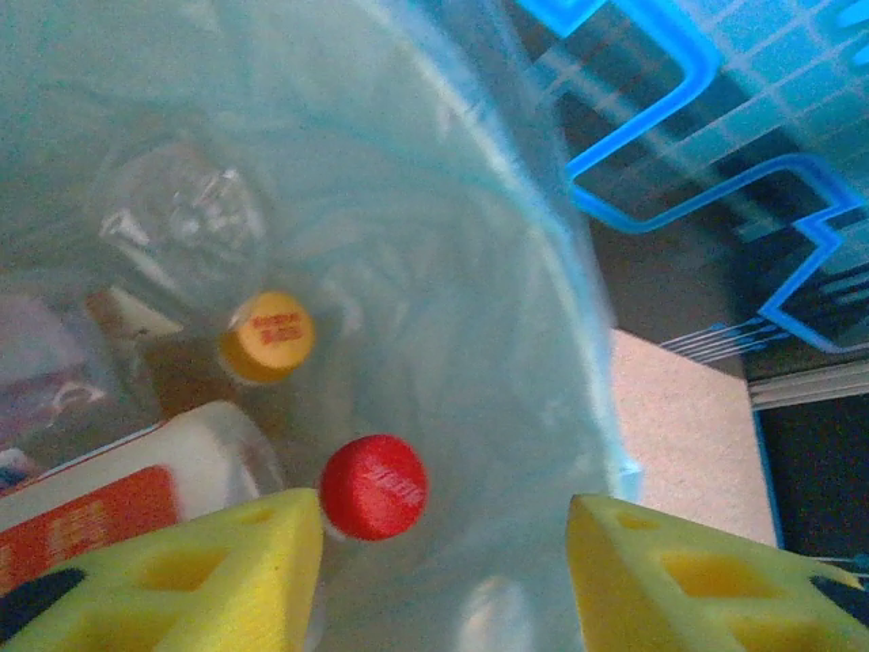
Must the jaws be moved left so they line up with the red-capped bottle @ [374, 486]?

Yes.

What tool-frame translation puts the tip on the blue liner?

Right: 0.5 cm; up: 2.5 cm; forward: 7.7 cm.

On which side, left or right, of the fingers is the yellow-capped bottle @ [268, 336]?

Left.

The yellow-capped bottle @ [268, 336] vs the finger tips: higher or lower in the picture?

Higher.

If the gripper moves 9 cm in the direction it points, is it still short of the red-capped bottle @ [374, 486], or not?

No.

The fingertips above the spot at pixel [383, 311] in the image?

No.

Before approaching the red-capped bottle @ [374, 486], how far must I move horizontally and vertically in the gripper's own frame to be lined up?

Left: 2.0 cm; down: 3.8 cm.

